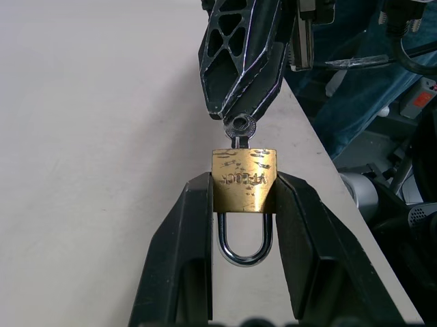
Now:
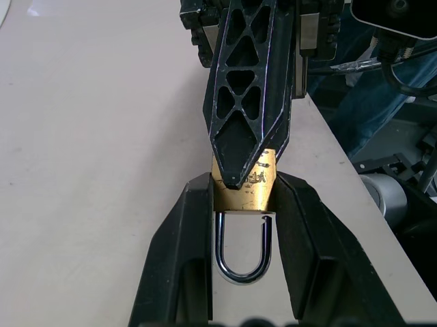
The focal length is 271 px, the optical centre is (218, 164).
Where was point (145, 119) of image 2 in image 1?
[126, 98]
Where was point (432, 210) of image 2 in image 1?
[401, 208]
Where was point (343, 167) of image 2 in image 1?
[320, 157]
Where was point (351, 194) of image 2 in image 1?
[327, 183]
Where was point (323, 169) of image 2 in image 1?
[301, 158]
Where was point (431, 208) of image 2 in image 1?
[400, 206]
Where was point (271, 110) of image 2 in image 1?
moved
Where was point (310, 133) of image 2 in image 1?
[290, 124]
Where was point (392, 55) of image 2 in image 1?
moved
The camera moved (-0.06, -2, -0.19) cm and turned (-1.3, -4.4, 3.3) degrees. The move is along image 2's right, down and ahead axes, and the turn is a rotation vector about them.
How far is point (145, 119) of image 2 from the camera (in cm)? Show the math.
Same point in image 1: (126, 98)
Lens distortion: small
Without the rotation = (126, 98) rotated by (1.3, 4.4, -3.3) degrees = (144, 98)
Parallax in y = 98 − 119 = -21 px
Pixels from centre = 98 − 164 = -66 px
Depth = (focal length × move down − pixels from centre × move ahead) / parallax = (271 × (-2) − (-66) × (-0.19)) / (-21) = (-542 − 12.54) / (-21) = -554.54 / (-21) = 26.4 cm
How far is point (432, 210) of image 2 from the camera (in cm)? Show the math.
Same point in image 1: (401, 208)
Lens distortion: too large to triangulate
Depth by eye ≈ 29.1 cm
